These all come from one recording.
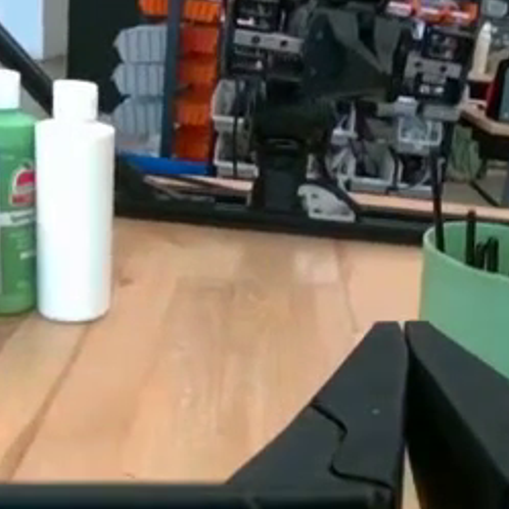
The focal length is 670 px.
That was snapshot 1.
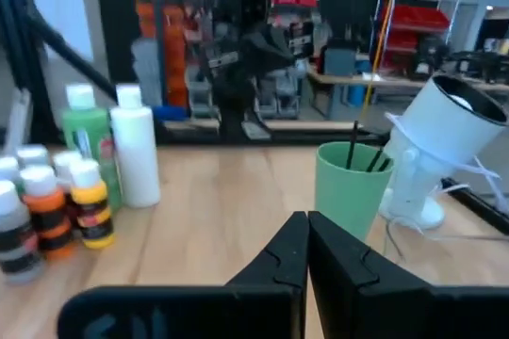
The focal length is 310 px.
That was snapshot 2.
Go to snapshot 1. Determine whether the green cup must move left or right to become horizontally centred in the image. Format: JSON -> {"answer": "left"}
